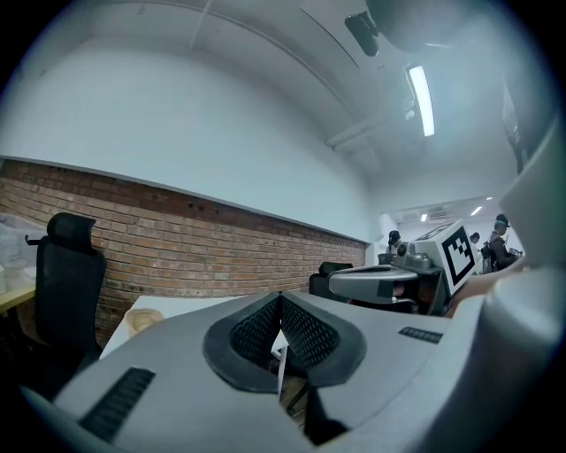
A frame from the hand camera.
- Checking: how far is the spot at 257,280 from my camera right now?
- 106.2 cm
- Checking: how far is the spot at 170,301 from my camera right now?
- 61.2 cm
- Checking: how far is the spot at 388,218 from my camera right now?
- 414.2 cm
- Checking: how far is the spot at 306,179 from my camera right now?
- 137.7 cm
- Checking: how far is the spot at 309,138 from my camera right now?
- 153.7 cm
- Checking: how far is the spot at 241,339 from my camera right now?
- 5.9 cm
